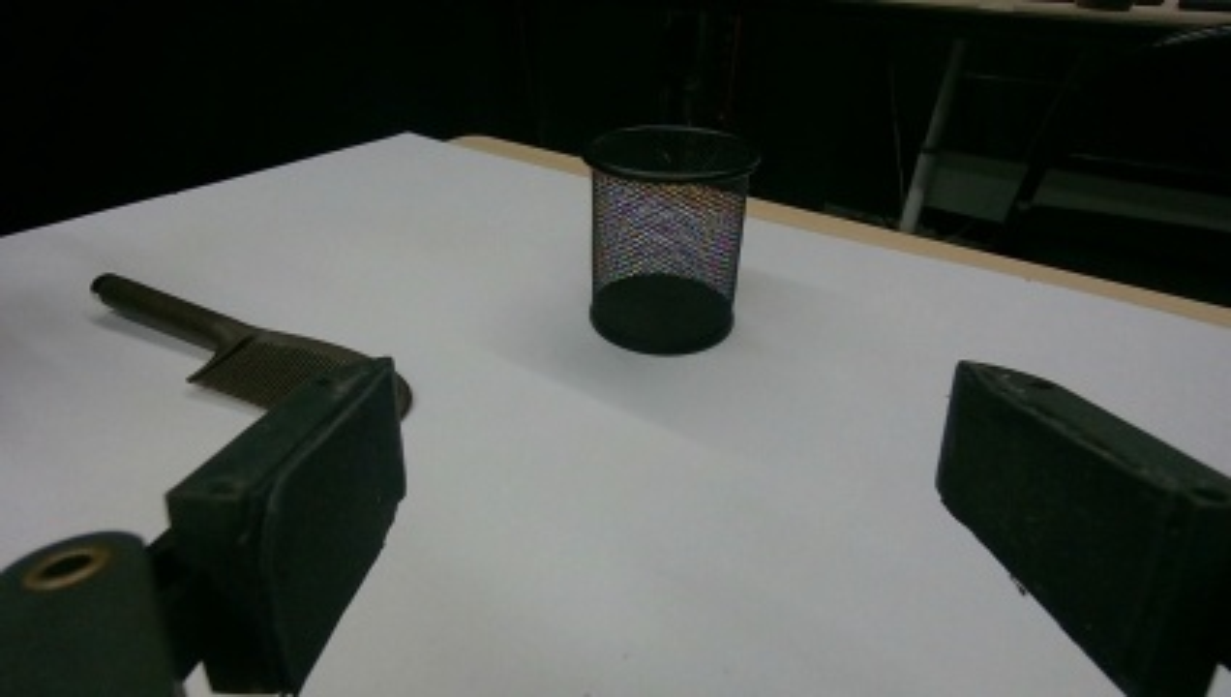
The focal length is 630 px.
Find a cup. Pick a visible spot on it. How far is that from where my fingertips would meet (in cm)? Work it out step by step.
Where the fingertips would meet: pixel (664, 384), depth ≈ 11.2 cm
Cup: pixel (680, 242), depth ≈ 30.2 cm
Forward = object depth - fingertip depth = 30.2 - 11.2 = 19.0 cm
Right of the fingertips ≈ 2.3 cm
Down from the fingertips ≈ -5.7 cm
Straight-line distance = √(forward² + right² + down²) = √(19.0² + 2.3² + (-5.7)²) = 20.0 cm
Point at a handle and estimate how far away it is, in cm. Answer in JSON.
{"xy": [155, 309], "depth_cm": 33.8}
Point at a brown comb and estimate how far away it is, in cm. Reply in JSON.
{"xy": [262, 361], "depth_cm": 31.3}
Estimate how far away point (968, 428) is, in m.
0.087
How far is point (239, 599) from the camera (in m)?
0.058
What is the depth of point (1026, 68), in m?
1.511
